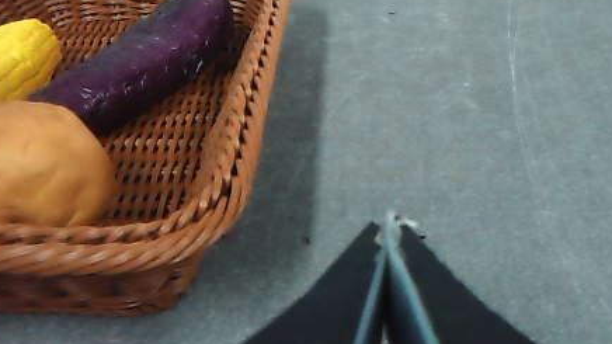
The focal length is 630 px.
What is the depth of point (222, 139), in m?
0.248
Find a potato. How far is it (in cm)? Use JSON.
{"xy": [16, 160], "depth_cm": 21.9}
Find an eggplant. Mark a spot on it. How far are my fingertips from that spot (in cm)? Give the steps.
Where the fingertips would meet: pixel (393, 235), depth ≈ 13.4 cm
Eggplant: pixel (166, 48), depth ≈ 33.2 cm
Ahead = object depth − fingertip depth = 33.2 − 13.4 = 19.8 cm
Right of the fingertips ≈ -11.9 cm
Down from the fingertips ≈ -6.0 cm
Straight-line distance = √(ahead² + right² + down²) = √(19.8² + (-11.9)² + (-6.0)²) = 23.9 cm
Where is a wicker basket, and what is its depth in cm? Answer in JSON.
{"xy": [184, 157], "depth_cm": 31.8}
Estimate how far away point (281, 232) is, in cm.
29.5
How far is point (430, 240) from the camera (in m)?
0.296
